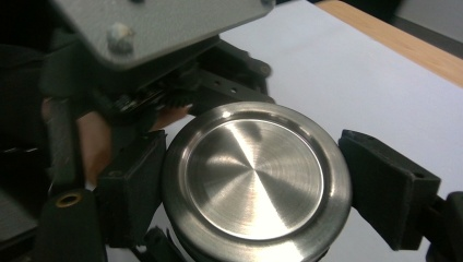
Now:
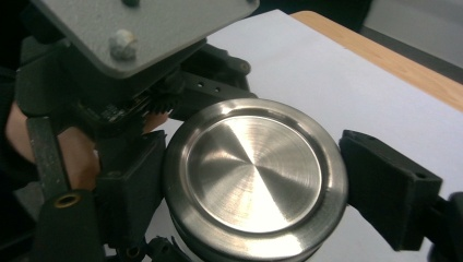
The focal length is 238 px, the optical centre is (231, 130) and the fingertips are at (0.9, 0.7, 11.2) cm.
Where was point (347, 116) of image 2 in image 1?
[374, 113]
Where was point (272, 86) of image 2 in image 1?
[294, 78]
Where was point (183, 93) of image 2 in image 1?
[199, 90]
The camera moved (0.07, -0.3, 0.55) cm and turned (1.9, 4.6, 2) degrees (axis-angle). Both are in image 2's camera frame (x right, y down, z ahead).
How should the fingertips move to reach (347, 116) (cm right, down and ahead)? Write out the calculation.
Match in image 1: (374, 113)
Lens distortion: small
Without the rotation = (374, 113) rotated by (-1.9, -4.6, -2) degrees = (348, 117)
Parallax in x = 348 − 347 = 1 px, too small to triangulate
Depth by eye ≈ 31.8 cm
Right of the camera ≈ 15.7 cm
Down from the camera ≈ -1.9 cm
From the fingertips = (right, down, depth) − fingertips = (15.7, -1.9, 31.8) − (0.9, 0.7, 11.2) = (14.8, -2.6, 20.6) cm
Between the fingers? no
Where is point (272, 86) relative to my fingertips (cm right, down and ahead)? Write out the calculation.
Match in image 1: (294, 78)
Lens distortion: small
Without the rotation = (294, 78) rotated by (-1.9, -4.6, -2) degrees = (272, 85)
Parallax in y = 85 − 86 = -1 px, too small to triangulate
Depth by eye ≈ 36.3 cm
Right of the camera = (x − centre x) × depth ÷ focal length = (272 − 231) × 36.3 ÷ 238 = 6.3 cm
Down from the camera = (y − centre y) × depth ÷ focal length = (86 − 130) × 36.3 ÷ 238 = -6.7 cm
From the fingertips = (right, down, depth) − fingertips = (6.3, -6.7, 36.3) − (0.9, 0.7, 11.2) = (5.4, -7.4, 25.1) cm
Between the fingers? no
